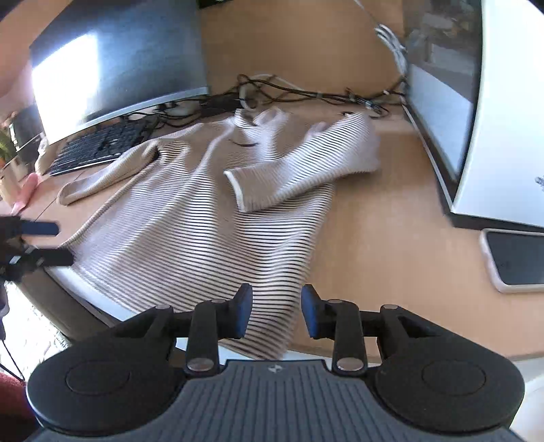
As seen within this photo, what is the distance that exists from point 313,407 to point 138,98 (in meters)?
0.663

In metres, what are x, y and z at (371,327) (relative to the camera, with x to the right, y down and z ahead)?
(0.036, 0.035, 0.086)

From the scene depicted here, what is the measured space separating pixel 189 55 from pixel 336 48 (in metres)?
0.308

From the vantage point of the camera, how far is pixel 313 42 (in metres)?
0.446

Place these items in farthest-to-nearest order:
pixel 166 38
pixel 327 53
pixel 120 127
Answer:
pixel 120 127, pixel 327 53, pixel 166 38

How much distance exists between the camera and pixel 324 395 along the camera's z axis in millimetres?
46

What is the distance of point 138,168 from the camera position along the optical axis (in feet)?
1.259

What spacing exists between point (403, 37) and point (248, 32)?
1.155 feet

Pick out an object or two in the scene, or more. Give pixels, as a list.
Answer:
- sweater (204, 224)
- phone (516, 258)

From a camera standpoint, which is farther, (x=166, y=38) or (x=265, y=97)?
(x=265, y=97)

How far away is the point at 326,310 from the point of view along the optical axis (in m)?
0.095

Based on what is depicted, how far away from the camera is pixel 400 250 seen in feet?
0.842

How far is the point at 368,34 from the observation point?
1.284 feet

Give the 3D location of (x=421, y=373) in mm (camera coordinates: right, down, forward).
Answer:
(36, 34, 49)

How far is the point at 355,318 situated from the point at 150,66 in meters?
0.607

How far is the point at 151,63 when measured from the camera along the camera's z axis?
0.426 m

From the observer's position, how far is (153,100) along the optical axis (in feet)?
1.563

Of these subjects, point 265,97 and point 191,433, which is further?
point 265,97
